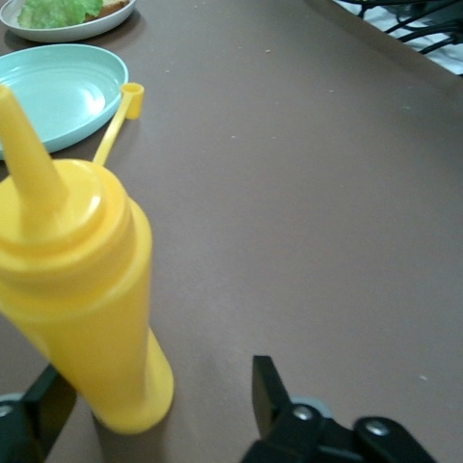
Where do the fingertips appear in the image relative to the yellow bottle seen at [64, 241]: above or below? Below
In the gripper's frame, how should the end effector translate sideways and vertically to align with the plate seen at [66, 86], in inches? Left 5.1 inches / up 7.7 inches
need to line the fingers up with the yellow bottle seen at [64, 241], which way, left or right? Left
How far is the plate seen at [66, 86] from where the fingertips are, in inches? 14.6 inches
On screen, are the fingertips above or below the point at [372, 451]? Above
